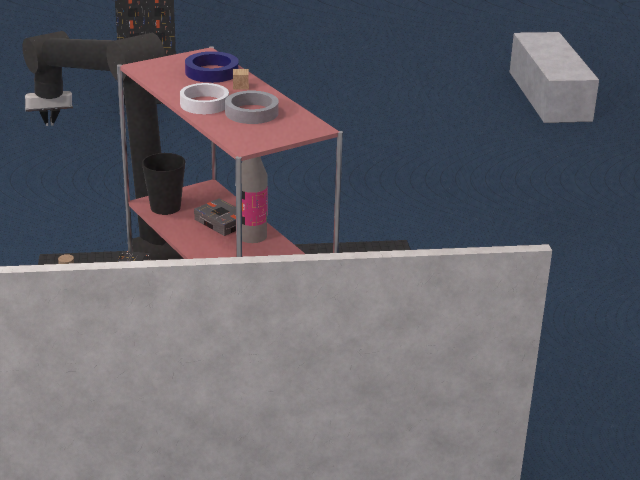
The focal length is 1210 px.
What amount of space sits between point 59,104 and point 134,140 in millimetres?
520

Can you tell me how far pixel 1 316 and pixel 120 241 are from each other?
8.042ft

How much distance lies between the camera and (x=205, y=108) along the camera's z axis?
87.27 inches

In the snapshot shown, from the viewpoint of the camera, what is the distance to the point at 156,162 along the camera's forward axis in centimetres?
253.6

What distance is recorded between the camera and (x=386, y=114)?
210.36 inches

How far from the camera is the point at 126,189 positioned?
255.3 cm

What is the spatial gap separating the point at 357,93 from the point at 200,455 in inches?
143.85

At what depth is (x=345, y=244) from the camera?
307.0 centimetres

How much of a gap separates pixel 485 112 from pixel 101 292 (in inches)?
147.04

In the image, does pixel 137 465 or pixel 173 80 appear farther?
pixel 173 80

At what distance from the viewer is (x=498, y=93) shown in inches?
219.82

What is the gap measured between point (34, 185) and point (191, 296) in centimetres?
293.1

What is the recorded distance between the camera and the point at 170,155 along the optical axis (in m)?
2.54

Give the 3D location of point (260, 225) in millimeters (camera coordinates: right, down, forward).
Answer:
(-119, -29, 2417)

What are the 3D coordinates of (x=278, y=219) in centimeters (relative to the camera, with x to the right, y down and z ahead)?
(-15.4, -7.6, 448.4)

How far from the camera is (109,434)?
6.604ft

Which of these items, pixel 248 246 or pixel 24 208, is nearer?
pixel 248 246

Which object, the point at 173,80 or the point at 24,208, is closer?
the point at 173,80

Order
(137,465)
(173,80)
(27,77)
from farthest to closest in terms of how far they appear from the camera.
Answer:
(27,77) → (173,80) → (137,465)

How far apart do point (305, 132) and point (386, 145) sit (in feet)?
9.59

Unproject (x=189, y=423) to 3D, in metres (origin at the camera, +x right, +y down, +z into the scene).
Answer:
(-0.219, 0.308, 2.022)

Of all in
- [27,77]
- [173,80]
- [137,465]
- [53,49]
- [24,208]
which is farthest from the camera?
[27,77]

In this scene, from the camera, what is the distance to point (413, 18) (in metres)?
6.45
